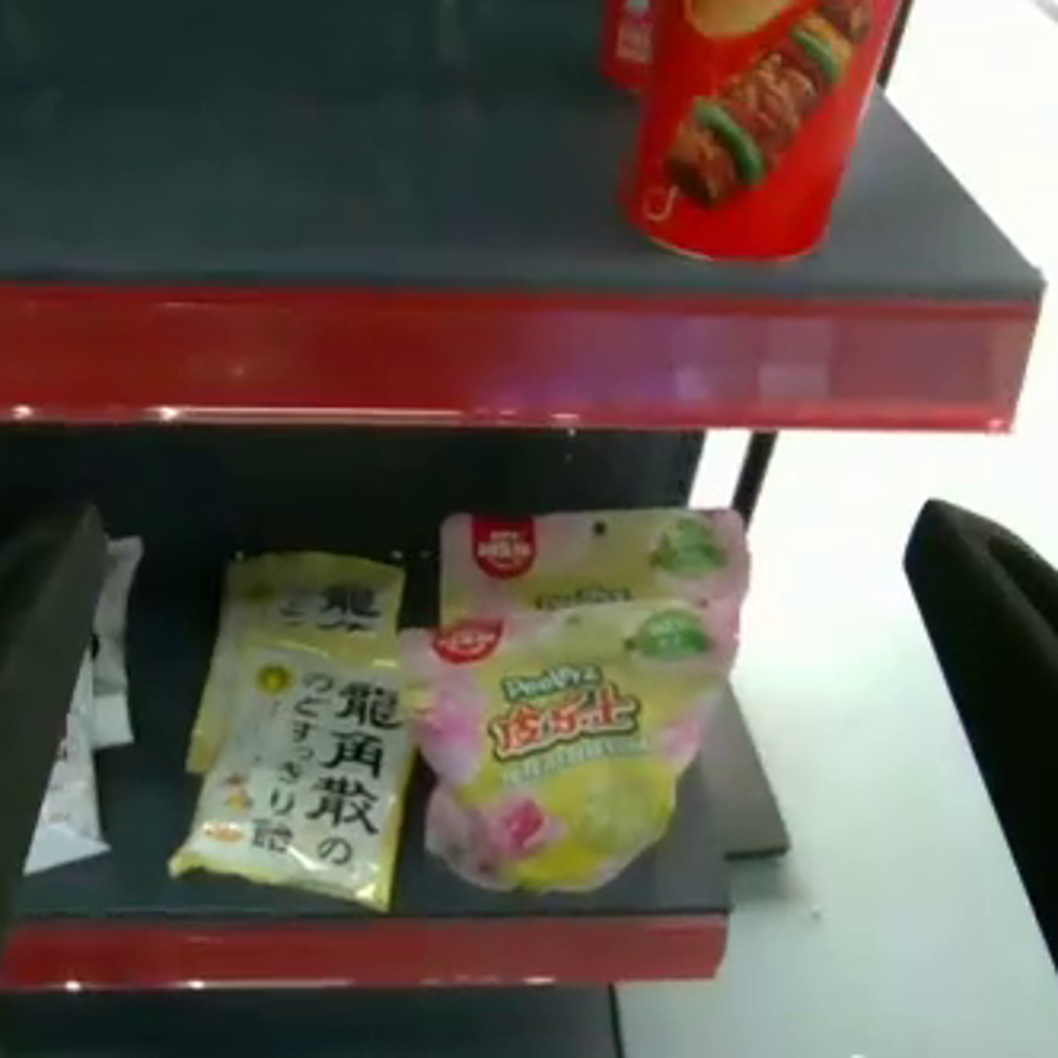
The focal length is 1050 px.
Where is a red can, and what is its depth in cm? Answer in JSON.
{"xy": [766, 62], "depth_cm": 27.8}
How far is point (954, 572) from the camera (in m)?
0.119
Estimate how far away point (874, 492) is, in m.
1.622
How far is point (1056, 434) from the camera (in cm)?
177.9
